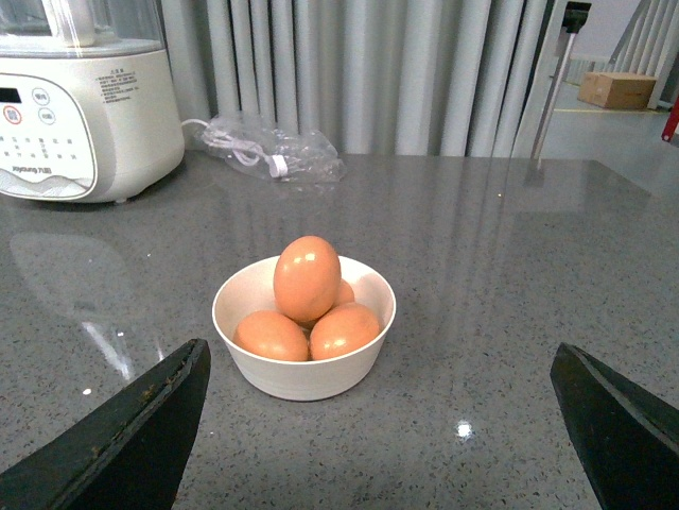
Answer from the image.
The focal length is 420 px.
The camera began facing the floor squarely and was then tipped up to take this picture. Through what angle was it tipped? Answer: ~60 degrees
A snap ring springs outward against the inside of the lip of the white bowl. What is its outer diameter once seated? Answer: ~0.111 meters
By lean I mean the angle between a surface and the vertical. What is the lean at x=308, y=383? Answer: ~16 degrees
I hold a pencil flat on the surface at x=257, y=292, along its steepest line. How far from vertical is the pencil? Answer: ~23 degrees
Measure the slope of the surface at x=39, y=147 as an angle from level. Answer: ~89 degrees
